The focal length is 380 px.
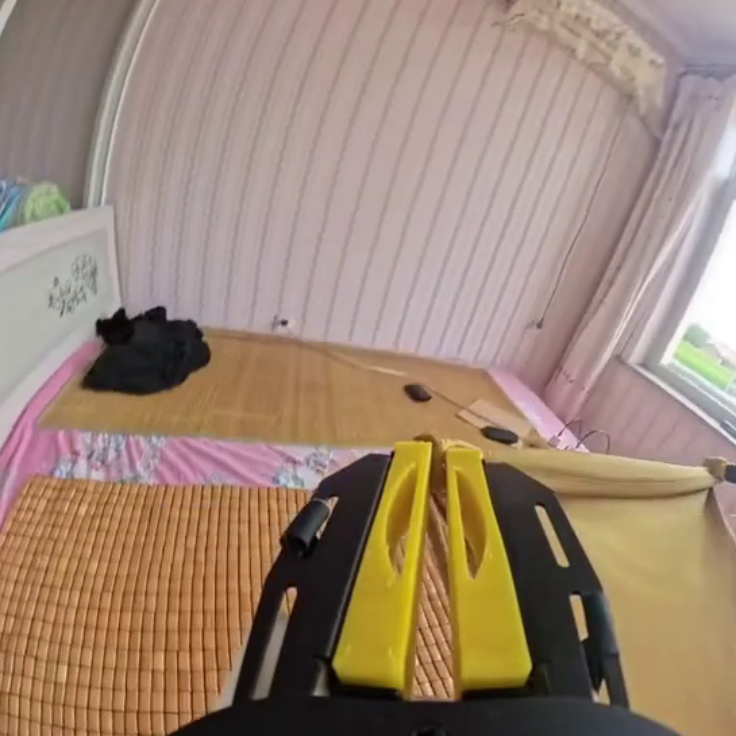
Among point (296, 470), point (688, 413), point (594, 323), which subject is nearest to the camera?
point (296, 470)

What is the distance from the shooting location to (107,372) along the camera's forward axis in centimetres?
127.2

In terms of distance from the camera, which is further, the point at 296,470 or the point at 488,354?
the point at 488,354

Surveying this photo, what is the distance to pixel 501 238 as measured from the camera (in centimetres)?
187.7

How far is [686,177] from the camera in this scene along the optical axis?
5.014 feet

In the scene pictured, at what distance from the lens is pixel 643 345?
6.060 ft

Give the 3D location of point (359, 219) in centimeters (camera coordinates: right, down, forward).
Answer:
(-5.5, -69.8, 176.3)

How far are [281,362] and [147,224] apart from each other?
91.9 centimetres

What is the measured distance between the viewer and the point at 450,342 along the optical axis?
2.093 metres

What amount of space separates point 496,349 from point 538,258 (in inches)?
22.59

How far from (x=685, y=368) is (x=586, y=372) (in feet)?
2.000

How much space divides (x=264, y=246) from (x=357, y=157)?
0.577 metres

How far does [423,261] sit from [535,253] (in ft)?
2.071

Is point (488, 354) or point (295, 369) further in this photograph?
point (488, 354)

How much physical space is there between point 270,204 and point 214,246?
0.317 meters

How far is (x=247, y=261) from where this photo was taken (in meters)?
1.769

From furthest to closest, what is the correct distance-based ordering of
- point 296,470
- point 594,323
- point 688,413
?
point 594,323 > point 688,413 > point 296,470

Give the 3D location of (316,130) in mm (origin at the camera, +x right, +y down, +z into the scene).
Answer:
(-263, -1055, 1559)

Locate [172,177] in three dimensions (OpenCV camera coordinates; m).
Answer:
(-0.892, -0.866, 1.530)

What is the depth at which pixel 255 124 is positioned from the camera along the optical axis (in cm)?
150.3

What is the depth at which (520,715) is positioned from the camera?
0.037 metres

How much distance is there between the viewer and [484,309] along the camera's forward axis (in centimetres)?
203.5

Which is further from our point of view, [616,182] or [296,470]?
[616,182]
